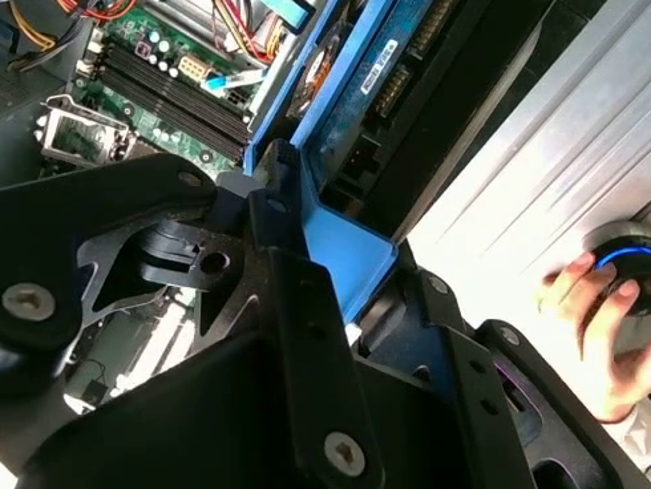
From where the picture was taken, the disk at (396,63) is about 133 millimetres away.
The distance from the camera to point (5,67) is 399 millimetres.
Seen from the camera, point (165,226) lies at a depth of 101 millimetres.
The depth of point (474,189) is 447 millimetres.
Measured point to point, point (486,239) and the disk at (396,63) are 361 millimetres apart.
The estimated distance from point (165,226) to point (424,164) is 69 millimetres.
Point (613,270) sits 422 millimetres from the camera.
